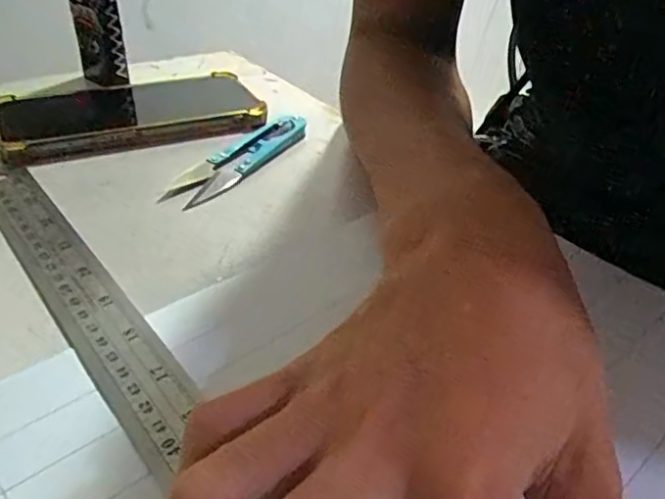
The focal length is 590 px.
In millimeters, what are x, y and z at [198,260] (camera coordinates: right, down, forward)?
(-63, 5, 276)

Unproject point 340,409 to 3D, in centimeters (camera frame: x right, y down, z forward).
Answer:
(0.2, 4.0, 14.6)

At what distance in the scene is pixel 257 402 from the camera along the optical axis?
0.162 m

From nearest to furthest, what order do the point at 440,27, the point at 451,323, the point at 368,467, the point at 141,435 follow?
the point at 368,467, the point at 451,323, the point at 141,435, the point at 440,27

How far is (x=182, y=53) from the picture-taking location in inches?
19.63

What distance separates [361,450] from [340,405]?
0.050 feet

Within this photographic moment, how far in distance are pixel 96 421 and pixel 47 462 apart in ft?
0.063

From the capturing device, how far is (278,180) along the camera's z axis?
34.6 cm

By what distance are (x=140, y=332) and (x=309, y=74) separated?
444mm

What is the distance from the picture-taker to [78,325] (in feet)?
0.770

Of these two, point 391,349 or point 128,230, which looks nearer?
point 391,349

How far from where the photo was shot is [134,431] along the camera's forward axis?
19.5 centimetres

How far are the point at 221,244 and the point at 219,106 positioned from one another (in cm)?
29.3

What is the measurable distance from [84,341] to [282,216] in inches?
4.80

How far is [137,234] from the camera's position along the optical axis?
0.951ft

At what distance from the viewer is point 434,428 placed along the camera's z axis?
0.135 m

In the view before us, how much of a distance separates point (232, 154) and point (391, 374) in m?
0.244

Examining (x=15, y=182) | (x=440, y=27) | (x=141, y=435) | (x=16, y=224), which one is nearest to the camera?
(x=141, y=435)

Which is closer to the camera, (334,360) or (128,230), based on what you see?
(334,360)

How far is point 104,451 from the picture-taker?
18.9 centimetres

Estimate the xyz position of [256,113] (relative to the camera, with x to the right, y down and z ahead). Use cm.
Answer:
(-5.2, -9.2, 40.2)

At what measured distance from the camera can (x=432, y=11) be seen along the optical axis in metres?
0.355

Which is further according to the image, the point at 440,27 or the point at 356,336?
the point at 440,27
